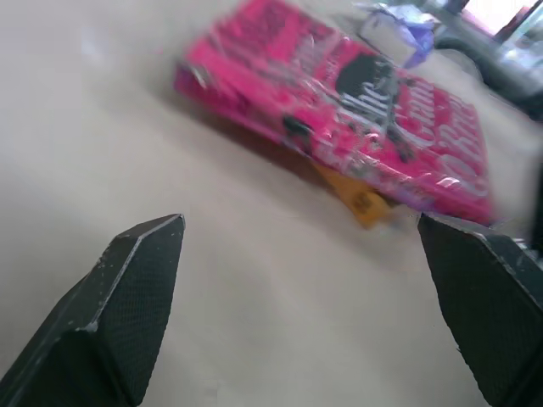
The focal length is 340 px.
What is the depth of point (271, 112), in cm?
20.5
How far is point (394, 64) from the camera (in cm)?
30.8
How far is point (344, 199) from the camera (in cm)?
24.5
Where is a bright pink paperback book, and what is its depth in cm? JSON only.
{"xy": [270, 68], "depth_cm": 22.8}
